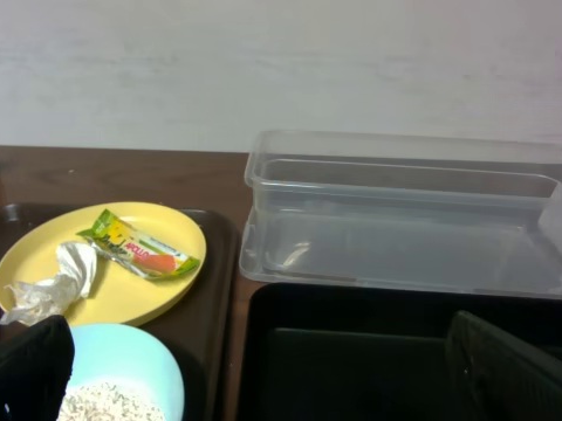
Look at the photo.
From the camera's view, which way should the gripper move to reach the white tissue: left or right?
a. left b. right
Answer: a.
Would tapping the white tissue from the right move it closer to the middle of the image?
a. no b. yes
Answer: a.
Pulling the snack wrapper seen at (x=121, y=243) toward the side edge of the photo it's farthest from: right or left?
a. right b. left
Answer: a.
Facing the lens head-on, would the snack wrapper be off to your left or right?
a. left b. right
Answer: b.
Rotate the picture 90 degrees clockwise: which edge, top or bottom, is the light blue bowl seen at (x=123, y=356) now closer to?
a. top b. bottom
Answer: a.
